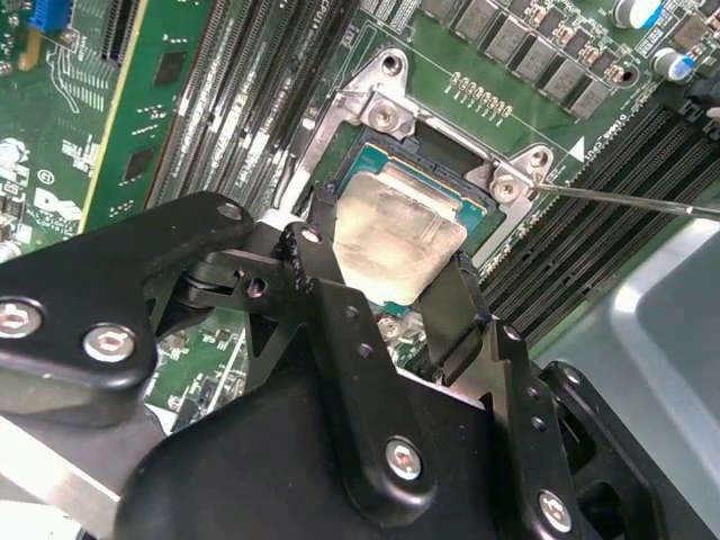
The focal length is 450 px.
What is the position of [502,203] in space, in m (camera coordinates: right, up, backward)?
(0.048, 0.022, -0.149)

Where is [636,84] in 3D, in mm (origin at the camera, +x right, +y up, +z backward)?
(82, 54, -130)

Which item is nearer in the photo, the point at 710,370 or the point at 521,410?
the point at 521,410

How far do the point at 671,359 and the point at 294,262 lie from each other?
0.427 feet

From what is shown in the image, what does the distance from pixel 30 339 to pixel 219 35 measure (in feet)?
0.33

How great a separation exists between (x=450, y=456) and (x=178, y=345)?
151mm

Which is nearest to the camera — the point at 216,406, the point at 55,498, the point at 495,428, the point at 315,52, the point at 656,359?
the point at 55,498

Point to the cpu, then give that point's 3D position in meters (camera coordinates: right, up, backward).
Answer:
(399, 231), at (0.013, 0.012, -0.142)

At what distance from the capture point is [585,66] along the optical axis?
127 mm

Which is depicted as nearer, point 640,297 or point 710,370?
point 710,370

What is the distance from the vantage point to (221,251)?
9.8cm

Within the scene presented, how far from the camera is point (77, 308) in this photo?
6.2cm

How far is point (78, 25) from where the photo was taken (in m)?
0.12

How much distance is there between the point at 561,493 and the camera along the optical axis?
0.07 m

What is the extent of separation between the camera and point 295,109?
5.29 inches

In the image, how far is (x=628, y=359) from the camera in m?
0.16

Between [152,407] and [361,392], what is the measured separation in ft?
0.61

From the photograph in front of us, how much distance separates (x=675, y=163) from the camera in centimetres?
14.2
